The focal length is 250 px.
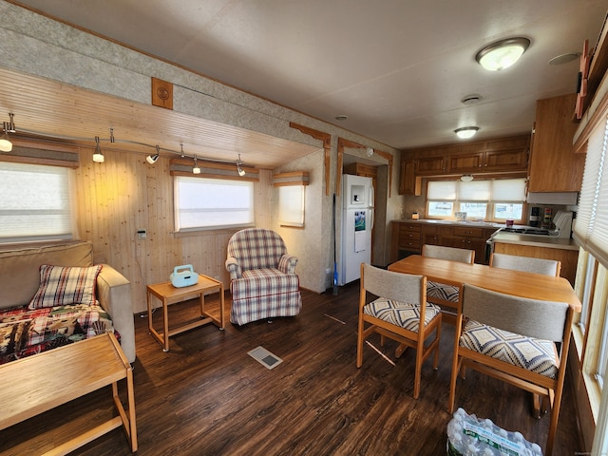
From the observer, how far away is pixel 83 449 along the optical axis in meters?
1.46

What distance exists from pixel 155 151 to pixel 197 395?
262 cm

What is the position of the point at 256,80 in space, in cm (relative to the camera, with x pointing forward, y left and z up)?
(231, 43, 135)

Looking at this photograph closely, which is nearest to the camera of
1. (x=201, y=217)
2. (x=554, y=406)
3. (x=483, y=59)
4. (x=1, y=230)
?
(x=554, y=406)

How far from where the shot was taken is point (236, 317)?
2.78 m

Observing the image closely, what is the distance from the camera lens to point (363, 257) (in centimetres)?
448

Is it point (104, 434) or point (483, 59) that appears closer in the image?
point (104, 434)

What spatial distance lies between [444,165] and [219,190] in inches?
162

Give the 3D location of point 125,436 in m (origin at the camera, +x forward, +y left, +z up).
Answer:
(1.54, 1.08, -1.26)

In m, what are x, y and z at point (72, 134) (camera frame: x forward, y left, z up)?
(2.42, 2.20, 0.89)

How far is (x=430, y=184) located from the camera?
5512 mm

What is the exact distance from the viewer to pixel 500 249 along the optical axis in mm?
2957

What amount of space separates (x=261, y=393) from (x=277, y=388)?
128 mm

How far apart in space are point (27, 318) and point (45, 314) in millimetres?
97

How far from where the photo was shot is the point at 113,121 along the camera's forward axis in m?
2.15

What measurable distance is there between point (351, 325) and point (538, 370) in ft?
5.55

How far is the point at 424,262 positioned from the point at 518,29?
177cm

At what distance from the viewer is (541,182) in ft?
8.72

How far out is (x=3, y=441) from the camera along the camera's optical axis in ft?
4.89

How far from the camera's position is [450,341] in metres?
2.58

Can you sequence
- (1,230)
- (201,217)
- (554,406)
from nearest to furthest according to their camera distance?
1. (554,406)
2. (1,230)
3. (201,217)

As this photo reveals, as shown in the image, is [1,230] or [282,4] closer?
[282,4]

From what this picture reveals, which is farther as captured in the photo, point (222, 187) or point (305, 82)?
point (222, 187)
